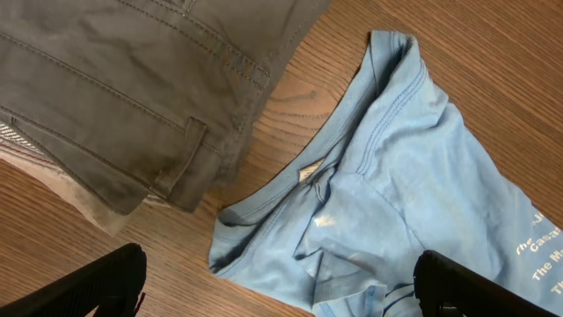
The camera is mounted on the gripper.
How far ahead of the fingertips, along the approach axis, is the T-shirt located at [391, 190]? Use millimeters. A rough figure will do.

141 mm

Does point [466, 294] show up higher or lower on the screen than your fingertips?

lower

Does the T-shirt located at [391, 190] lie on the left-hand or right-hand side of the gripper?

right

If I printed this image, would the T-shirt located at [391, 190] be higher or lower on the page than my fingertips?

higher

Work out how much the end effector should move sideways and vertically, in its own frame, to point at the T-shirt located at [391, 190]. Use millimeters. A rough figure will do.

96 mm to the right / 62 mm down

